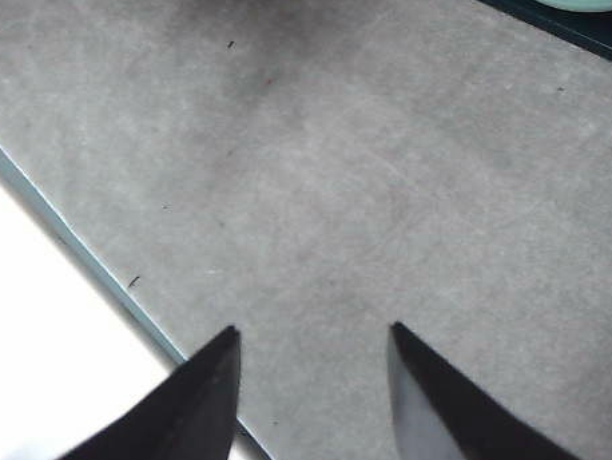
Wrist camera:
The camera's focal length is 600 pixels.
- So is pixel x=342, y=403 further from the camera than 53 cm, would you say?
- Nope
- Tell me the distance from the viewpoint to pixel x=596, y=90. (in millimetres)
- Roughly 288 mm
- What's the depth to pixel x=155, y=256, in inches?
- Roughly 13.6 in
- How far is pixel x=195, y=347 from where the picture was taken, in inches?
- Roughly 12.5 in
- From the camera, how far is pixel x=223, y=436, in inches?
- Roughly 4.3 in
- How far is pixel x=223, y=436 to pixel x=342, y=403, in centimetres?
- Roughly 18.3 cm
